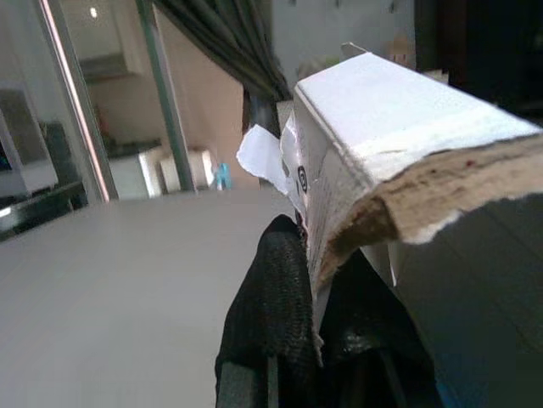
Input: Report the depth value at the spot at pixel (278, 303).
Output: about 61 millimetres
Input: Depth of the spot at pixel (80, 223) from the viewer?
Output: about 850 millimetres
Input: Distance, the spot at pixel (278, 303) to the spot at pixel (282, 105)?
Output: about 1294 millimetres
Input: Out of the spot at pixel (282, 105) and the spot at pixel (499, 165), which is closer in?
Output: the spot at pixel (499, 165)
Input: closest to cam between the spot at pixel (8, 128) and the spot at pixel (495, 172)?
Output: the spot at pixel (495, 172)
